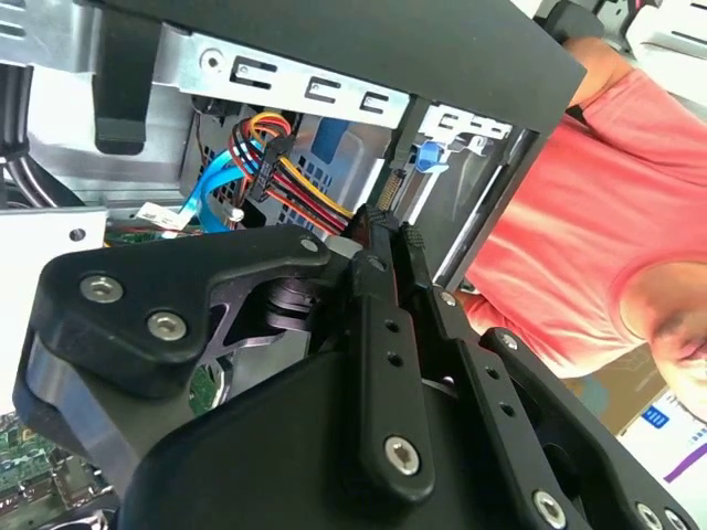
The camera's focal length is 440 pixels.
What depth does the camera see point (111, 234) at in millimeters? Number only. -> 270
please estimate depth for point (702, 88)
Report lengths in millimeters. Number only. -> 2096
What's the z-distance of point (173, 144) from the camera in millimeters? Number only. -> 281
